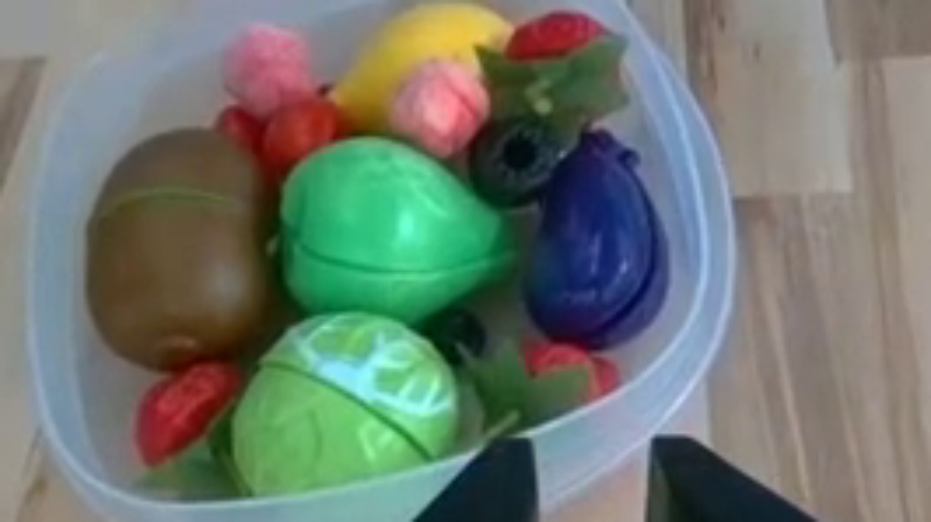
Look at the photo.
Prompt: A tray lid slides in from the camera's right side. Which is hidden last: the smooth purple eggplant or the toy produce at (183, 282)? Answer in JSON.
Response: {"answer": "the toy produce"}

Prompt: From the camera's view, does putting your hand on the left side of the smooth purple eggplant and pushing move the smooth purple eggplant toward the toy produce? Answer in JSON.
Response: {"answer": "no"}

